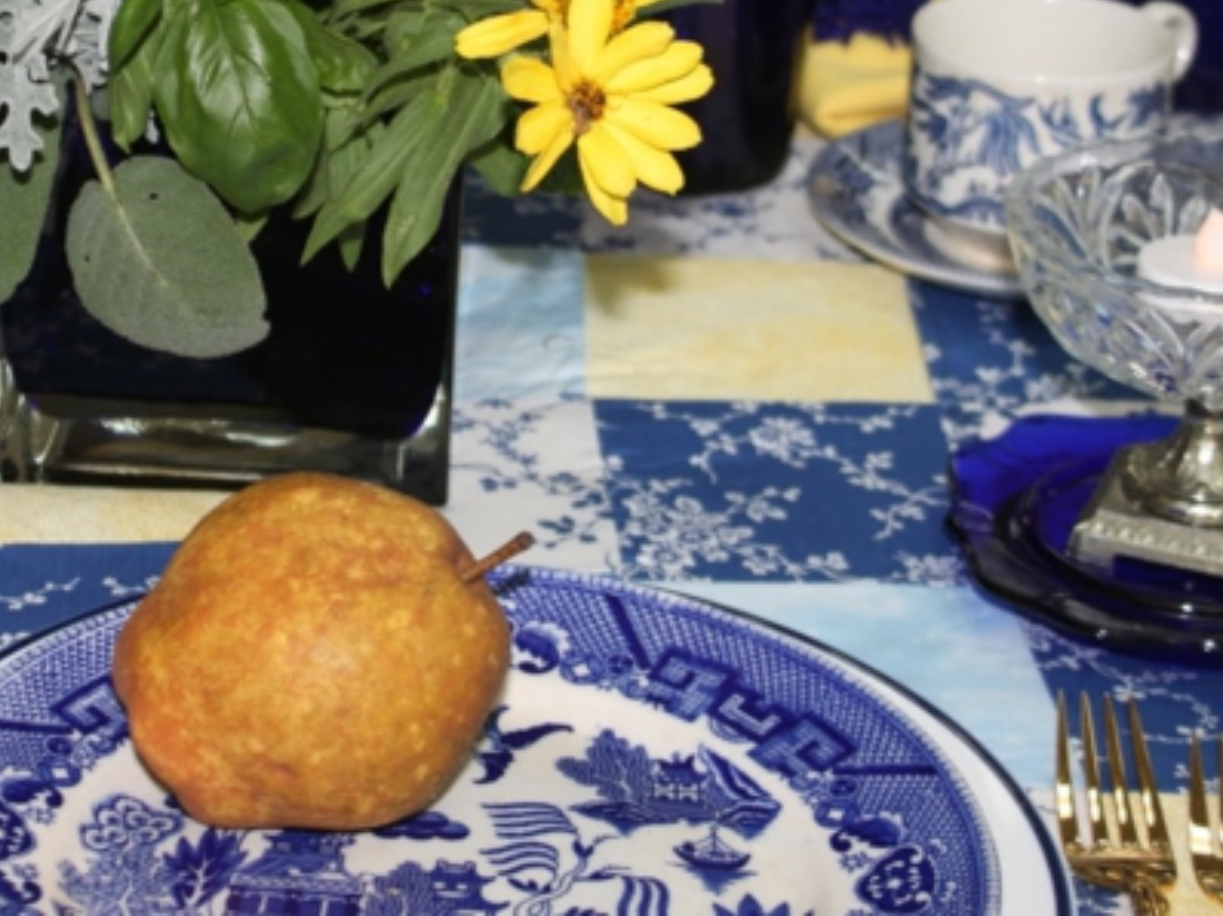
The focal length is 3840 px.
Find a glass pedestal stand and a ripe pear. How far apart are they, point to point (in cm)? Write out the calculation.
Glass pedestal stand: pixel (1221, 339), depth ≈ 106.0 cm
Ripe pear: pixel (314, 659), depth ≈ 91.0 cm
Offset in the image plane ≈ 25.6 cm
Depth offset = 106.0 − 91.0 = 15.0 cm
Straight-line distance = √(offset in the image plane² + depth offset²) = √(25.6² + 15.0²) = 29.7 cm
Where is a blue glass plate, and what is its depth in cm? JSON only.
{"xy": [1175, 607], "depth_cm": 104.6}
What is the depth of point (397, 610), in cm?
91.8
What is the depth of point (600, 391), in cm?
117.9
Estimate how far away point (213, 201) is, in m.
1.004
